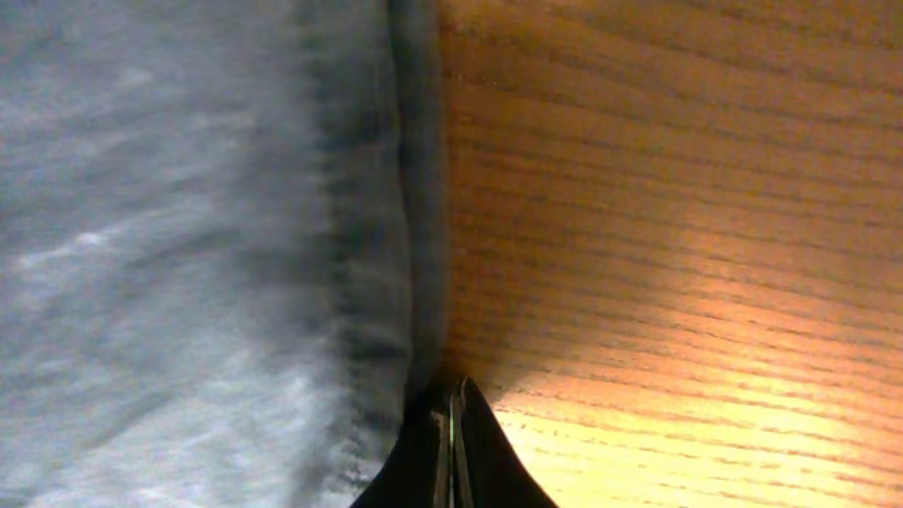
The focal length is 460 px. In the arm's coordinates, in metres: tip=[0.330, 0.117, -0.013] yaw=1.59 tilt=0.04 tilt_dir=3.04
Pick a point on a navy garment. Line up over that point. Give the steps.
Navy garment: pixel (223, 219)
Going straight down, the gripper lands at: (446, 414)
Gap right in the picture ≈ -0.039 m
Gap up in the picture ≈ 0.043 m
Picture right, in the arm's axes = (cos(yaw), sin(yaw)) = (cos(1.59), sin(1.59)) = (-0.019, 1.000)
Picture up, in the arm's axes = (-sin(yaw), cos(yaw)) = (-1.000, -0.019)
Move = gap right × picture right + gap up × picture up = -0.039 × (-0.019, 1.000) + 0.043 × (-1.000, -0.019) = (-0.042, -0.040) m
Goal = tip + move = (0.330, 0.117) + (-0.042, -0.040) = (0.288, 0.077) m
Distance to move = √((-0.042)² + (-0.040)²) = 0.058 m
Lined up before the move (within 0.02 m)? 0.058 ≥ 0.02, so no
